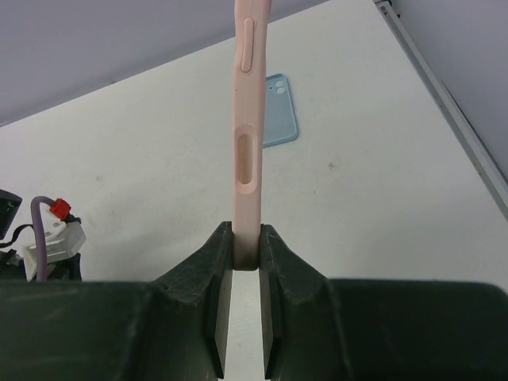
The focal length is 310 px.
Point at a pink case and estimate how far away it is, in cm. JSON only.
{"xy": [251, 12], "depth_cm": 10.3}
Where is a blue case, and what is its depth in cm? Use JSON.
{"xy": [281, 130], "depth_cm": 53.9}
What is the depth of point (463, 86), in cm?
48.6
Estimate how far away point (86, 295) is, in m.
0.033
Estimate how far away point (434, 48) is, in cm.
53.3
